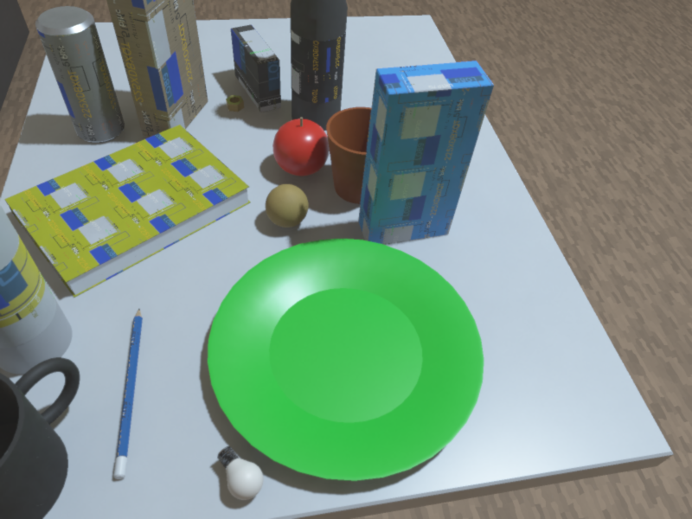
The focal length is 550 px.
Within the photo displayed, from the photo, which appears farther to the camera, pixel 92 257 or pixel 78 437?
pixel 92 257

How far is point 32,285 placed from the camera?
15.43 inches

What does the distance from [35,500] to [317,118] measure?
0.464 meters

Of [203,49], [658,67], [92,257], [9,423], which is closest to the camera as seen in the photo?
[9,423]

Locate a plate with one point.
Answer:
(345, 359)

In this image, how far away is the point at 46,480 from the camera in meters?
0.360

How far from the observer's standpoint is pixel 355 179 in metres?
0.551

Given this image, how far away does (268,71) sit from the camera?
63.9cm

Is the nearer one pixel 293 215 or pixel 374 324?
pixel 374 324

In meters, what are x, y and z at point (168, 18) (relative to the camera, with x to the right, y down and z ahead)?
(-0.178, -0.241, 0.550)

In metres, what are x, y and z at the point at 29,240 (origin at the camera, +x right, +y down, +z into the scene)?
(-0.301, -0.018, 0.523)

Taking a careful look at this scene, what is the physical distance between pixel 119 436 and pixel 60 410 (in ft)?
0.150

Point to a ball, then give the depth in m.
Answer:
[286, 205], 0.524 m

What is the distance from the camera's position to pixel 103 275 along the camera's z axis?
49.5cm

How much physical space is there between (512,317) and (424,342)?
9.2cm

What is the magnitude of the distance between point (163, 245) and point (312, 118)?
0.237 meters

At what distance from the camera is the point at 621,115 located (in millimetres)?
1965

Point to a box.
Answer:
[256, 67]

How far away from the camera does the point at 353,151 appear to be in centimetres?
52.0

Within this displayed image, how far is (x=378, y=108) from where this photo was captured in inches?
17.47
